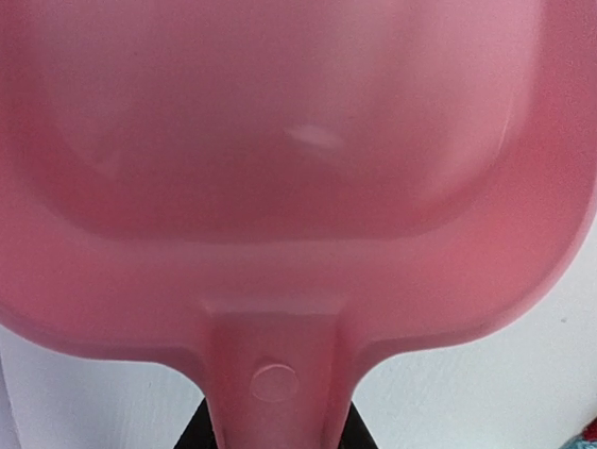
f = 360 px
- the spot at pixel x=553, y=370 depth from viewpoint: 192 mm
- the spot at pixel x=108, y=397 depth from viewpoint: 183 mm
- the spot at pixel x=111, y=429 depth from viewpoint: 192 mm
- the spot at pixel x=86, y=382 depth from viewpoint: 180 mm
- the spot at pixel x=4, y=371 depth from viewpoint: 181 mm
